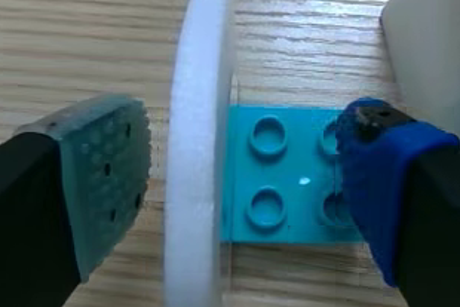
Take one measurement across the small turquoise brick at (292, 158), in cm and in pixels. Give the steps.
Real span: about 3.4 cm
Edges: (291, 242), (294, 107)
Span in pixels = sqrt((294 - 291)^2 + (242 - 107)^2) = 135 px
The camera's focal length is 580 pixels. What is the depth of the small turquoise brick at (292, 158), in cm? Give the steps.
Distance = focal length * real span / span in pixels = 580 * 3.4 / 135 = 14.6 cm
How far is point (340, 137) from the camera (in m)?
0.142
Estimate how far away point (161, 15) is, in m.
0.167
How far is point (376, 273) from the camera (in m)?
0.154
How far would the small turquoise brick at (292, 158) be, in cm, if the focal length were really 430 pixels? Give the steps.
Distance = focal length * real span / span in pixels = 430 * 3.4 / 135 = 10.8 cm
